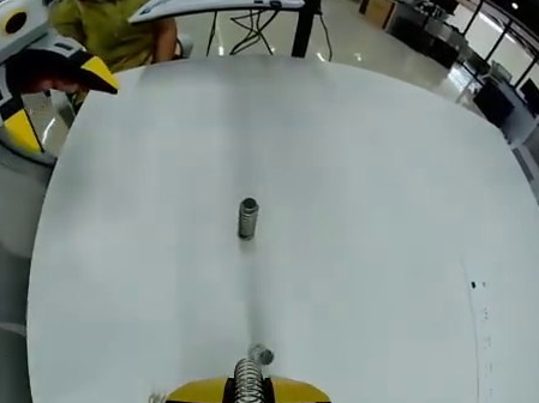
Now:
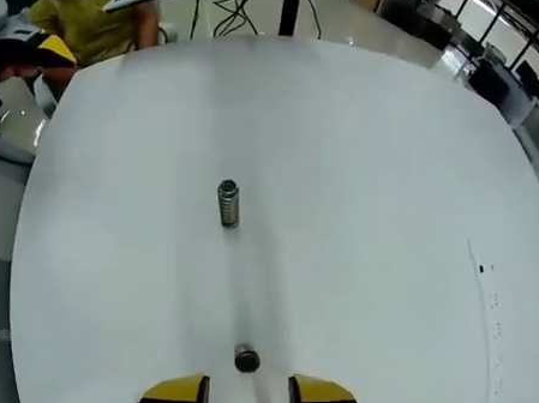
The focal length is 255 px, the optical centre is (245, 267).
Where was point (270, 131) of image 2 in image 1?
[284, 152]
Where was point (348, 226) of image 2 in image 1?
[353, 243]
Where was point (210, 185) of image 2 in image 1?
[227, 199]
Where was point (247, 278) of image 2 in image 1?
[260, 287]
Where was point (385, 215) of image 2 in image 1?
[387, 234]
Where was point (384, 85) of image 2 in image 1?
[392, 108]
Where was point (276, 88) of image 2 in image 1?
[291, 110]
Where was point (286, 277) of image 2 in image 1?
[295, 288]
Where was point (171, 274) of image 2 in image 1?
[189, 280]
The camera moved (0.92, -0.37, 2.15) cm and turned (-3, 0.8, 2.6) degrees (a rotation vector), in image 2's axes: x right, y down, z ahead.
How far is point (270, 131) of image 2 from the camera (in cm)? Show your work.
Same point in image 1: (284, 152)
Lens distortion: too large to triangulate
Depth ~ 25.8 cm
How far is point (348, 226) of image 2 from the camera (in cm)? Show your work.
Same point in image 1: (353, 243)
Lens distortion: too large to triangulate
Depth ~ 23.2 cm
